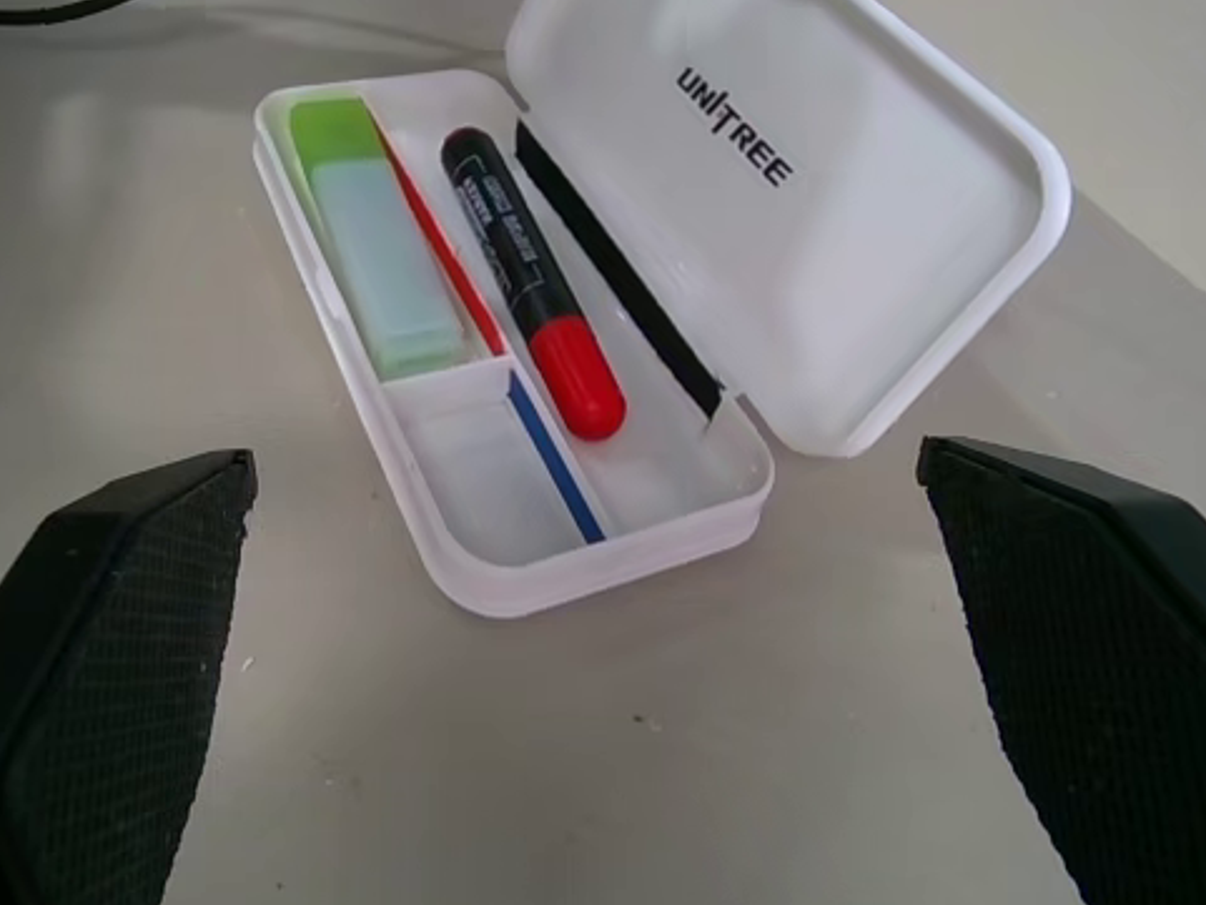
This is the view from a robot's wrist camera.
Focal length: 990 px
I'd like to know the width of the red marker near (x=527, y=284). Around 1.8 cm.
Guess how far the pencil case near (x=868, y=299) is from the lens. Around 24.1 cm.
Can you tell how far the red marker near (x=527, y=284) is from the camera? Around 28.3 cm.
